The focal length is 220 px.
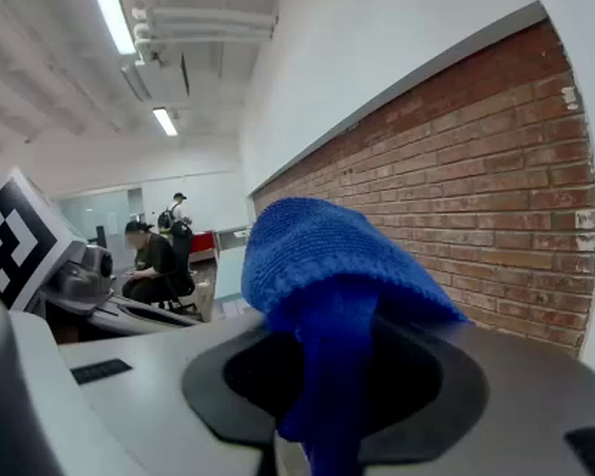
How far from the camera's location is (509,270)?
0.494 meters

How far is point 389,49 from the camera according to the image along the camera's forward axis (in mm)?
538

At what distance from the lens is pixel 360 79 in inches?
28.59

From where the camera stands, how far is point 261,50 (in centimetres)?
202.3

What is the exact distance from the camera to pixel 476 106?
0.446 metres

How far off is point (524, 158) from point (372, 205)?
74.9 cm

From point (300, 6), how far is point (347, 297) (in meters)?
1.860

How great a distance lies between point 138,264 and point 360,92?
237.0 cm

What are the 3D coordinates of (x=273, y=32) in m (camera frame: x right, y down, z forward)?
(-0.324, -1.940, 1.539)

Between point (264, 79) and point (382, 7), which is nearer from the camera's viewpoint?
point (382, 7)

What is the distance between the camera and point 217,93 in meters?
2.984

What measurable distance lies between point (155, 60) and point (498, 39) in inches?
110.79

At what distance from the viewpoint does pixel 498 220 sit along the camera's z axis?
1.632 ft

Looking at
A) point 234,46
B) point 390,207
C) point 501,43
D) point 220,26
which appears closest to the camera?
point 501,43

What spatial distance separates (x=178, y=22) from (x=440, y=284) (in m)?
2.653

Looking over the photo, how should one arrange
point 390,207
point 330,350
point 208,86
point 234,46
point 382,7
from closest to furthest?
point 330,350 → point 382,7 → point 390,207 → point 234,46 → point 208,86

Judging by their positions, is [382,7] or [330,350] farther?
[382,7]

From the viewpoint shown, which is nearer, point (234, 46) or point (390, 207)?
point (390, 207)

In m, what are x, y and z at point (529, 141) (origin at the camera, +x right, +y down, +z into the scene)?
(0.615, -0.233, 0.339)

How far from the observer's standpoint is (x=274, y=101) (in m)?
1.838

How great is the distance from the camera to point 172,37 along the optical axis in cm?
137.9

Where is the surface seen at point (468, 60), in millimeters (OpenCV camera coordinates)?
(524, -543, 403)

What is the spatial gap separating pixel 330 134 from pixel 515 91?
925 millimetres
